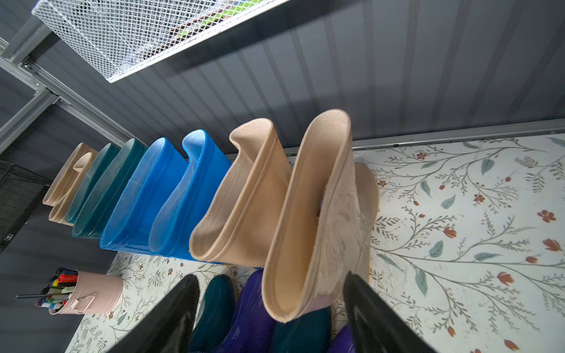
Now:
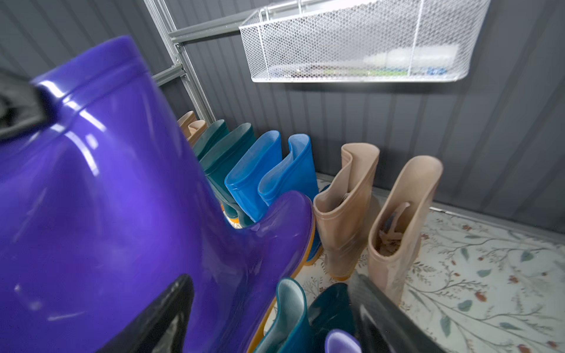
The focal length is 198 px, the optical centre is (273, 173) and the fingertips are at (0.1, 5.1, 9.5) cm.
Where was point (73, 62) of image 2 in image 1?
out of view
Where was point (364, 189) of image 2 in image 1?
[268, 178]
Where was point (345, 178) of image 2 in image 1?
[238, 179]
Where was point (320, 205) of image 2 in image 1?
[202, 244]
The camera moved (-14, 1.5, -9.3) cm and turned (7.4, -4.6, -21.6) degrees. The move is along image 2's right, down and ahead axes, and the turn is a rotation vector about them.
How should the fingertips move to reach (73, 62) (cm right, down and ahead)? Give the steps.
Match in image 1: out of view, so can't triangulate
Estimated depth ≈ 9.4 cm
Right of the camera ≈ -9.5 cm
Down from the camera ≈ -4.9 cm
Offset = (right, down, depth) − fingertips = (-9.5, -4.9, 9.4) − (0.1, 5.1, 9.5) = (-9.6, -10.0, -0.1) cm
Between the fingers? no
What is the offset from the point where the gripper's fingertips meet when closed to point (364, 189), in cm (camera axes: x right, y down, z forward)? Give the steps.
Match in image 1: (268, 178)
Lens distortion: small
With the camera's turn undone = (268, 178) rotated by (-7.4, 4.6, 21.6) degrees = (277, 204)
Disparity in x = 277 − 364 = -87 px
Pixels from centre = 277 − 273 = 4 px
Depth = (focal length × move right − pixels from centre × move ahead) / disparity = (198 × (-14) − 4 × (-9.3)) / (-87) = (-2772 − (-37.2)) / (-87) = -2734.8 / (-87) = 31.4 cm
Right of the camera = (x − centre x) × depth / focal length = (364 − 273) × 31.4 / 198 = 14.4 cm
Down from the camera = (y − centre y) × depth / focal length = (189 − 173) × 31.4 / 198 = 2.5 cm
Offset = (right, down, depth) − fingertips = (14.4, 2.5, 31.4) − (0.1, 5.1, 9.5) = (14.3, -2.6, 21.9) cm
Between the fingers? no
